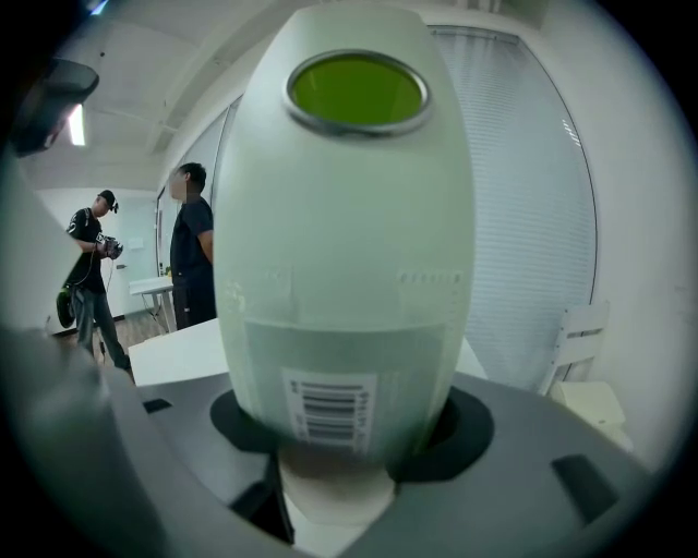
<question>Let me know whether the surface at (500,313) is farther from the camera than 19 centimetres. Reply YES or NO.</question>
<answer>YES</answer>
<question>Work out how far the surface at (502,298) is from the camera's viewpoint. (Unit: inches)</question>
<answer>18.1 inches</answer>
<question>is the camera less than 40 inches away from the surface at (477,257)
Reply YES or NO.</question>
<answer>YES</answer>
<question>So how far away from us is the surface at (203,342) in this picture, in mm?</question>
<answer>518 millimetres</answer>
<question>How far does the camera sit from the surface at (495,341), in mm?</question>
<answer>486 millimetres</answer>
